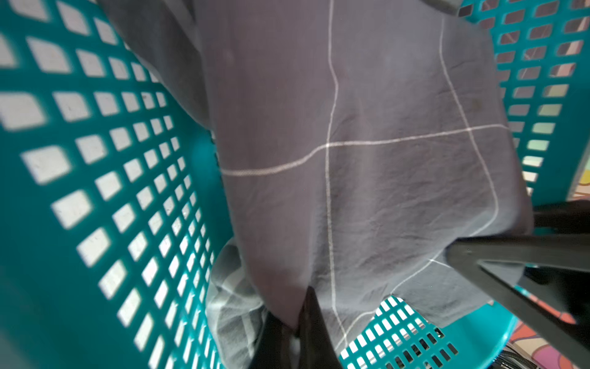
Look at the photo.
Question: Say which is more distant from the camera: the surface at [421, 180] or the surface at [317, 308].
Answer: surface at [421, 180]

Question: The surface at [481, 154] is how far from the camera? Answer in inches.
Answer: 4.3

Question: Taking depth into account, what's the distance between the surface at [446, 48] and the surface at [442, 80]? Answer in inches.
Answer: 0.6

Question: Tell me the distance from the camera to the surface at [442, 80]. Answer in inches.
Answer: 4.1

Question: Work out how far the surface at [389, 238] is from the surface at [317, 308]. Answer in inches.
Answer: 2.1

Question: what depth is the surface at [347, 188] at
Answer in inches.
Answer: 3.8

